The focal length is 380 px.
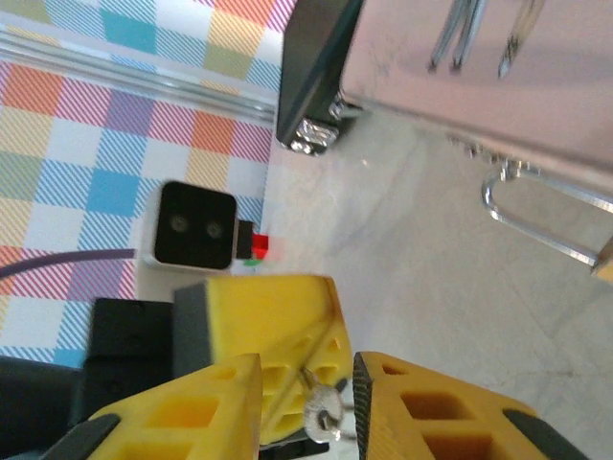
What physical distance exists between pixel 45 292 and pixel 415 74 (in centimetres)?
76.8

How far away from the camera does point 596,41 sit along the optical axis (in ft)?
0.275

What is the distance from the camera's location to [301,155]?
57.9 centimetres

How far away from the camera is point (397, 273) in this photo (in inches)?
11.42

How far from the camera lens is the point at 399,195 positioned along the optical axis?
30.4 cm

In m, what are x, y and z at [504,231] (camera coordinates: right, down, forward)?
(0.109, 0.000, 0.203)

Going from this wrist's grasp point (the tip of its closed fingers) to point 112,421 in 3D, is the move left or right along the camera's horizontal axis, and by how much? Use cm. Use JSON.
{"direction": "left", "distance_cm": 3.3}

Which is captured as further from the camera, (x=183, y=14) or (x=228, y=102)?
(x=228, y=102)

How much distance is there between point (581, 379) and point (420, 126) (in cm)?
12.4

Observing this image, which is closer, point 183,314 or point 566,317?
point 183,314

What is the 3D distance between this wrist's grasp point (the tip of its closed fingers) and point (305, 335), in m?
0.012

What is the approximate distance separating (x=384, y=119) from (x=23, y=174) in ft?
2.294

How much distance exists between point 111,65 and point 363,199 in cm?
66.9

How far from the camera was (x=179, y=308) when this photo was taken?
13.4 cm

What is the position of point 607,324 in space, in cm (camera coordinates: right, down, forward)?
(12.2, 3.7, 14.9)

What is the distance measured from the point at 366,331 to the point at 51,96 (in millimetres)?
776

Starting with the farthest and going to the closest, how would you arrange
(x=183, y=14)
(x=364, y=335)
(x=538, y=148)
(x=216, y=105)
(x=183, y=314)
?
(x=216, y=105), (x=183, y=14), (x=364, y=335), (x=183, y=314), (x=538, y=148)

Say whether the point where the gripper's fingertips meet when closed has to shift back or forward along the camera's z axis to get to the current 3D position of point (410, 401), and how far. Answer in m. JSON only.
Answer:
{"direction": "back", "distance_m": 0.022}

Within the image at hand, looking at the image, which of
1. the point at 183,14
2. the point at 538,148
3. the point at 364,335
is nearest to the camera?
the point at 538,148

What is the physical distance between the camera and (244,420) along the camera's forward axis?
71 millimetres

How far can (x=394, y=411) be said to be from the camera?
64 mm

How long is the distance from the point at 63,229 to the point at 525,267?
2.546 ft

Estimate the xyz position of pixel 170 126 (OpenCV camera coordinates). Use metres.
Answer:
(-0.286, -0.226, 0.813)

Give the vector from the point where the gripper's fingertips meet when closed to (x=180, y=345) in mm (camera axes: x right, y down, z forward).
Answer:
(-43, 4, 35)

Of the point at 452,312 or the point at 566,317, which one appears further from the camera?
the point at 452,312

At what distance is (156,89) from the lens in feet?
2.606

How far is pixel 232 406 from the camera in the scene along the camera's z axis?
0.066m
